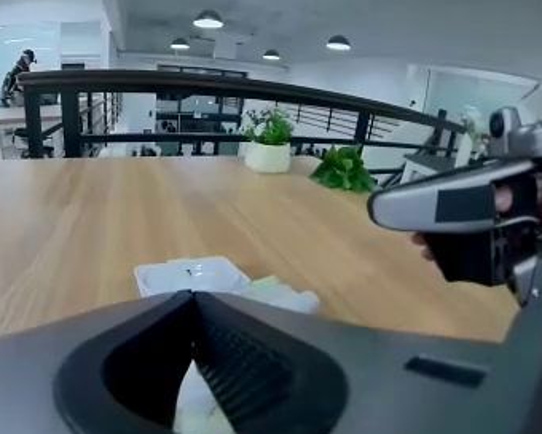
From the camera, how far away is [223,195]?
491 millimetres

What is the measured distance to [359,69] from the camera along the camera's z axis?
17.083 feet

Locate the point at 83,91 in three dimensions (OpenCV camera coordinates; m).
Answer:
(-0.596, -0.408, 0.558)

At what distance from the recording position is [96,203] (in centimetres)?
35.1

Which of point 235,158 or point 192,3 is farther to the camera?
point 192,3

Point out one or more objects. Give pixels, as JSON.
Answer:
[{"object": "white wet wipe", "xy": [196, 401]}]

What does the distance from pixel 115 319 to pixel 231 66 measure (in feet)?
23.958

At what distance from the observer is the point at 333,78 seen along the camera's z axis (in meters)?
5.645

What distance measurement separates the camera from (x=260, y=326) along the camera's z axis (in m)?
0.082

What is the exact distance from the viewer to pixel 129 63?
4786mm

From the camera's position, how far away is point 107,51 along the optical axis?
3.255 m

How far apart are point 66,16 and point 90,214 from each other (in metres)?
5.309

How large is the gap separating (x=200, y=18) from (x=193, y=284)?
4494 mm

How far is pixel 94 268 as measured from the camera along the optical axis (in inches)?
9.19

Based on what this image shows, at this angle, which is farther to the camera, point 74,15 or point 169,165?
point 74,15

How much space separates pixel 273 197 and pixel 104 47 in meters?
5.161

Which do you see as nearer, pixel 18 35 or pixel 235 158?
pixel 235 158

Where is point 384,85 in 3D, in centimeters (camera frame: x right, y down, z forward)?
(268.2, -273.0, 496.5)
